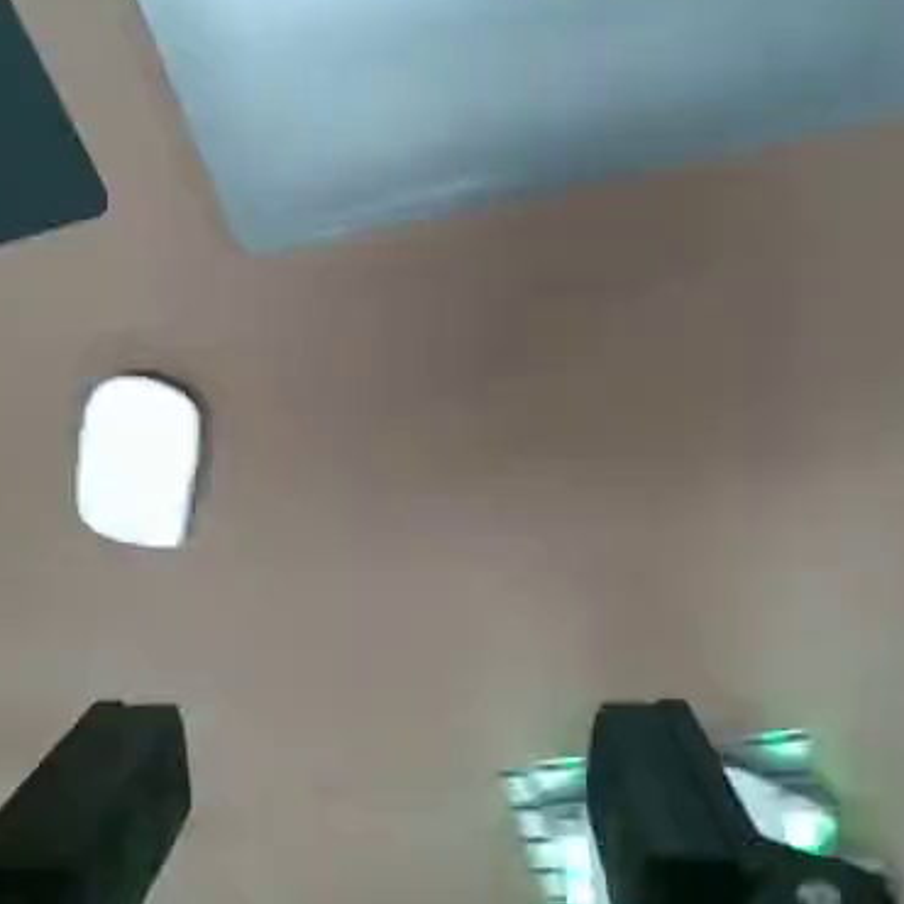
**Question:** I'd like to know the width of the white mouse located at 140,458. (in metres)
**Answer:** about 0.066 m

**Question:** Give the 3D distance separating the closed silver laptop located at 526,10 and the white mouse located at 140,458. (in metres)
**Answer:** about 0.288 m

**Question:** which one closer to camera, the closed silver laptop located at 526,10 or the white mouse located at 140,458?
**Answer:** the closed silver laptop

